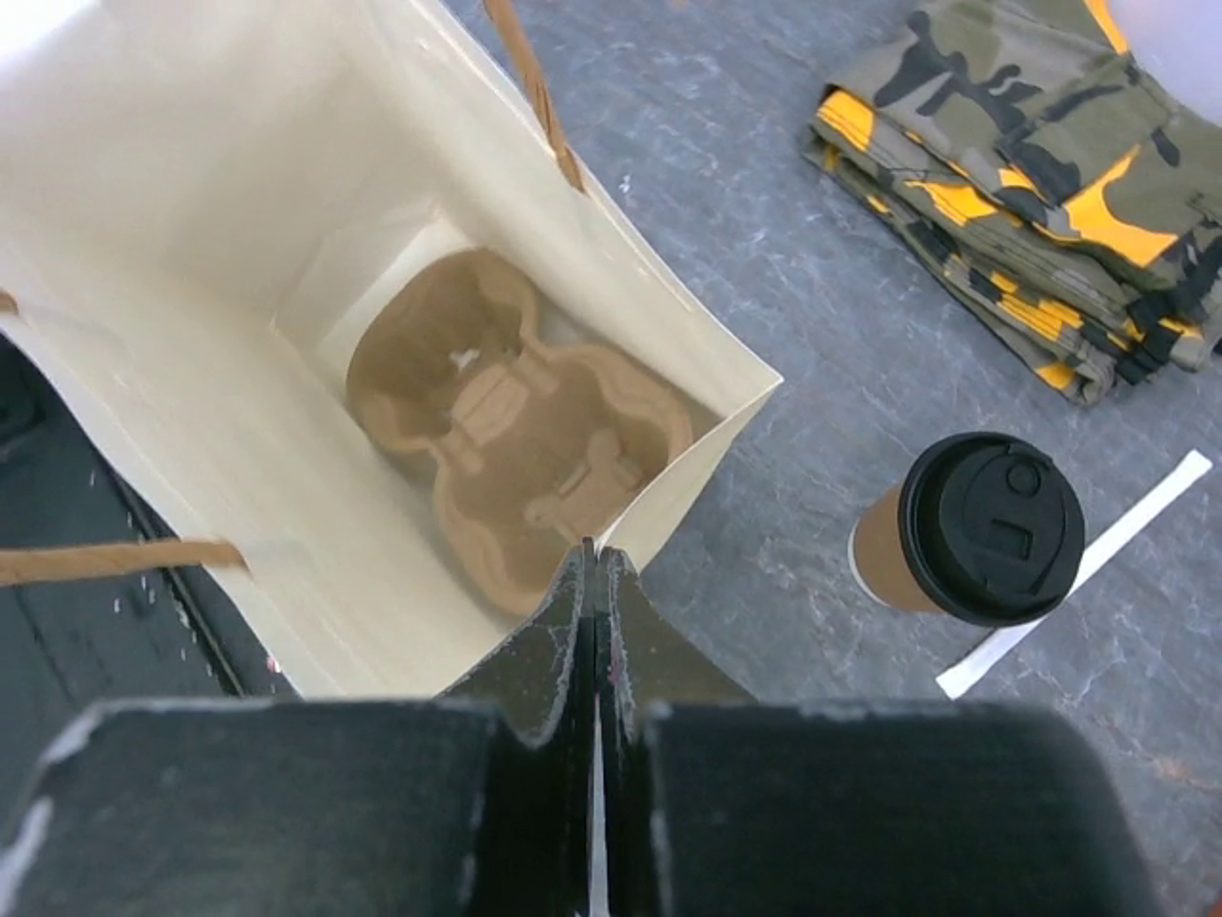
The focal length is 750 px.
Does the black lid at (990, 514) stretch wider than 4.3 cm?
yes

